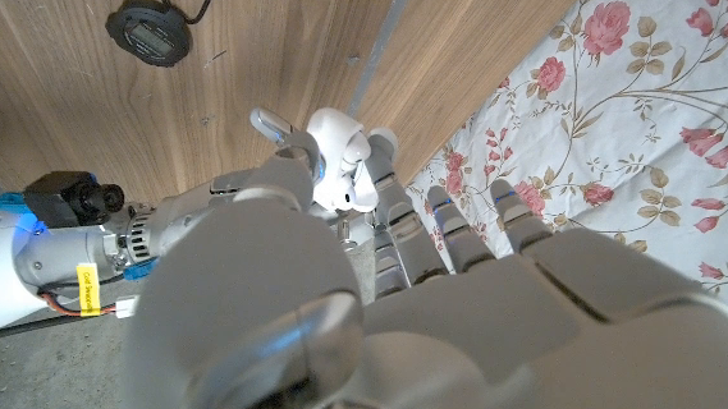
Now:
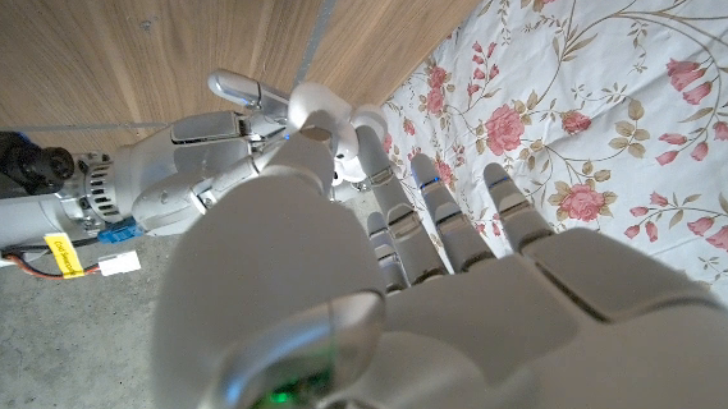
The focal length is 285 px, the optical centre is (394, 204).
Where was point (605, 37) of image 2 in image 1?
[611, 114]
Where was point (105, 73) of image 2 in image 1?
[166, 161]
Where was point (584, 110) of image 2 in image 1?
[604, 181]
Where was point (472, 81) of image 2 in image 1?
[488, 162]
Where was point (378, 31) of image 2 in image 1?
[398, 122]
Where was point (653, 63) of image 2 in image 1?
[665, 133]
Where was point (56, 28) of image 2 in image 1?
[136, 126]
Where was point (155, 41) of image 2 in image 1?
[210, 134]
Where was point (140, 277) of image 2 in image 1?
hidden
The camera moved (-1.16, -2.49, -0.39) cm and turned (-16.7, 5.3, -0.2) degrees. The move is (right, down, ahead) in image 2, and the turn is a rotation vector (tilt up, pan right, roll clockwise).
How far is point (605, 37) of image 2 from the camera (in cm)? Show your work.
Same point in image 1: (611, 114)
Lens distortion: small, but non-square pixels can throw off triangulation
Depth: about 38.7 cm
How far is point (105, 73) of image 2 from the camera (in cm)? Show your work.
Same point in image 1: (166, 161)
Lens distortion: small, but non-square pixels can throw off triangulation
Depth: about 39.8 cm
